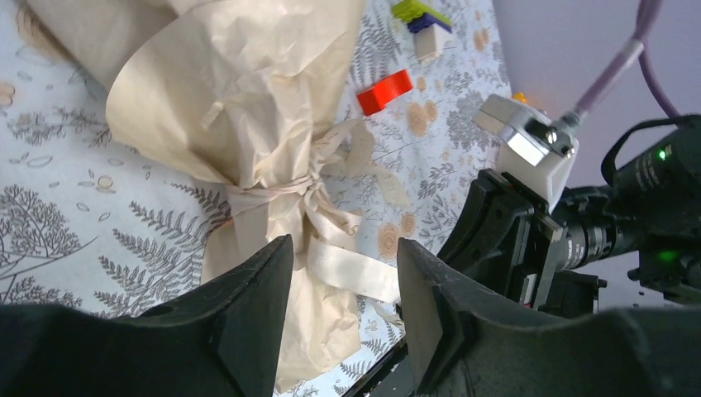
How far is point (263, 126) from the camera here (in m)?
0.21

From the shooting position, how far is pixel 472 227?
0.26 meters

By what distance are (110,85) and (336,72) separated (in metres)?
0.14

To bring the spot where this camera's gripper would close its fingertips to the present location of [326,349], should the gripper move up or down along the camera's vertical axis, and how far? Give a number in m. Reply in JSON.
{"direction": "down", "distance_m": 0.090}

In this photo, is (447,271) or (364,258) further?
(364,258)

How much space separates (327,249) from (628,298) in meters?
0.40

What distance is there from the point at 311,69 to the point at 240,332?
199 millimetres

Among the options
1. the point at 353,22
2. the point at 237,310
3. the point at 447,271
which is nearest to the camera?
the point at 237,310

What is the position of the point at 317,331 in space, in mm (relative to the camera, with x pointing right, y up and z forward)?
(-25, -92, 252)

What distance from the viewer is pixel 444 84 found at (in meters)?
0.53

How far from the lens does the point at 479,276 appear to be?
26.2 centimetres

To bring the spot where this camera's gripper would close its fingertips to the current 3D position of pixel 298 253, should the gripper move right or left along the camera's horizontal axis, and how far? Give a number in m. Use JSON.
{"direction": "left", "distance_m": 0.033}

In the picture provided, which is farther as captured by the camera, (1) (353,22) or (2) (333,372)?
(2) (333,372)

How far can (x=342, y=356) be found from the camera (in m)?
0.27

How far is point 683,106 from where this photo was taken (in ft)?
1.92

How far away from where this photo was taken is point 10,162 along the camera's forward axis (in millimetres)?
189

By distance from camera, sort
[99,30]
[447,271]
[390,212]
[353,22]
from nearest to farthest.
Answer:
[447,271] < [99,30] < [353,22] < [390,212]

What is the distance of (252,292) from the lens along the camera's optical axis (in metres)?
0.09

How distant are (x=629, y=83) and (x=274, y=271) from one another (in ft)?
2.50

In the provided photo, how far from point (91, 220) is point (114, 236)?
0.052 ft

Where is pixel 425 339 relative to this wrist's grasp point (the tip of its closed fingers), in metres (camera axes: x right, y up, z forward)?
(0.022, -0.018, -0.055)

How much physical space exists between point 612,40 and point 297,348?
73.4 centimetres

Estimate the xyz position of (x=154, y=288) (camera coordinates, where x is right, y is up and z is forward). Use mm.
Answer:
(-130, -57, 232)

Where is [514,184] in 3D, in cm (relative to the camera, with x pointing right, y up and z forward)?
(11.4, 1.2, 25.0)

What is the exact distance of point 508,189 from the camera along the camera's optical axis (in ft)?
0.79

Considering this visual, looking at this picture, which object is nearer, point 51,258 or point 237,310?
point 237,310

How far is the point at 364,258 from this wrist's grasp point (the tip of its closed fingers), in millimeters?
103
